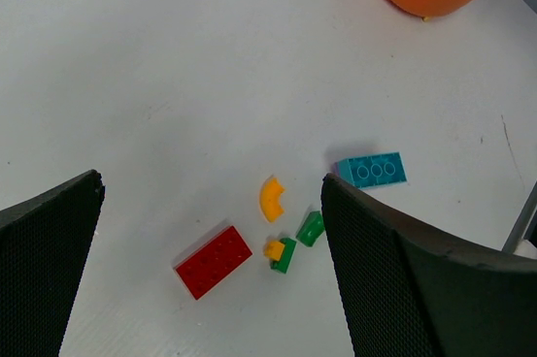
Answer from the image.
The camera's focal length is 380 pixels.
[request] Along the horizontal axis of the image, is the teal brick seen at (372, 171) left or right of the red brick seen at (214, 262)?
A: right
B: left
[reply] A
[request] Relative to the photo, should the red brick seen at (214, 262) be pushed down or up so it arrives at the teal brick seen at (372, 171)?
A: up
B: down
[reply] A
[request] Does the red brick seen at (214, 262) measure wider than 0.02 m?
A: Yes
B: No
[reply] A
